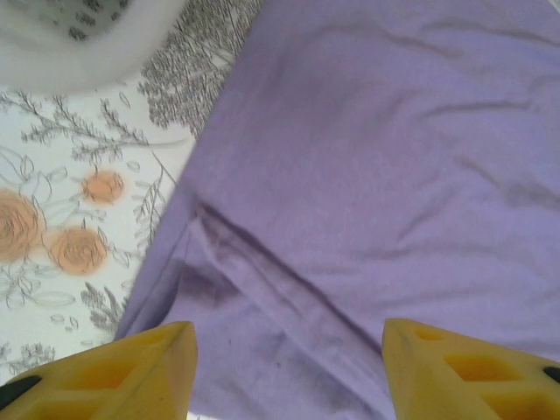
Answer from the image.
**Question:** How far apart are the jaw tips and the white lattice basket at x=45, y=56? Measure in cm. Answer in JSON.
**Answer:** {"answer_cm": 10.4}

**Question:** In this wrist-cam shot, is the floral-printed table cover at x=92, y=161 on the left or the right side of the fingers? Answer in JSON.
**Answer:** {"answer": "left"}

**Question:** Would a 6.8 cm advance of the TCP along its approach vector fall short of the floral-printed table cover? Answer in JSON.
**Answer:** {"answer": true}

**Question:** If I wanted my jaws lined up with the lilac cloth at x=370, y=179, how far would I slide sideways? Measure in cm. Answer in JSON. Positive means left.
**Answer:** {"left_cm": -5.9}

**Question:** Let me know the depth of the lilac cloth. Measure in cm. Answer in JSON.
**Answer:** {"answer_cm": 23.9}

